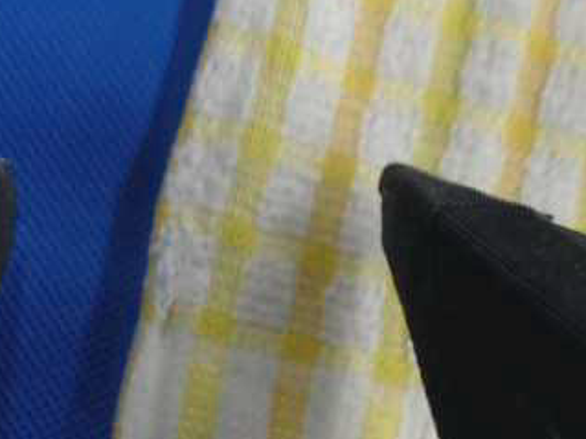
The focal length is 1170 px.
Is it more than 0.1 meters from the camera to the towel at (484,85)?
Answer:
yes
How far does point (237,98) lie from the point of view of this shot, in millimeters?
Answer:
approximately 174 millimeters
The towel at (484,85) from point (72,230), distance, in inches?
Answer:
approximately 2.6 inches
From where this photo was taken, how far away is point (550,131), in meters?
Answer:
approximately 0.185 meters
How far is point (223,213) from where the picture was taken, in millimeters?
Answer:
approximately 173 millimeters
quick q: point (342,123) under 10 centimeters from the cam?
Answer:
no
